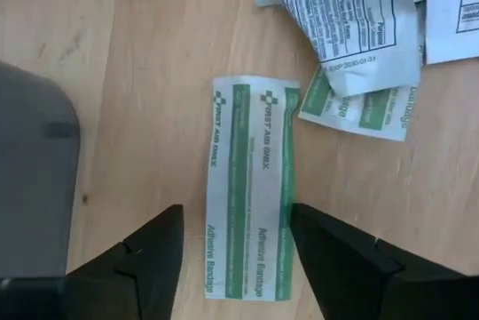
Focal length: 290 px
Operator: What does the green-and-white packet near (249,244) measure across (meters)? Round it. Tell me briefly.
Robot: roughly 0.03 m
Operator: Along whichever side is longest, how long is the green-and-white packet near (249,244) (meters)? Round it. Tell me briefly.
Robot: Approximately 0.08 m.
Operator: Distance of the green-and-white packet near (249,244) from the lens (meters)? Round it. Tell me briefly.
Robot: Around 0.11 m.
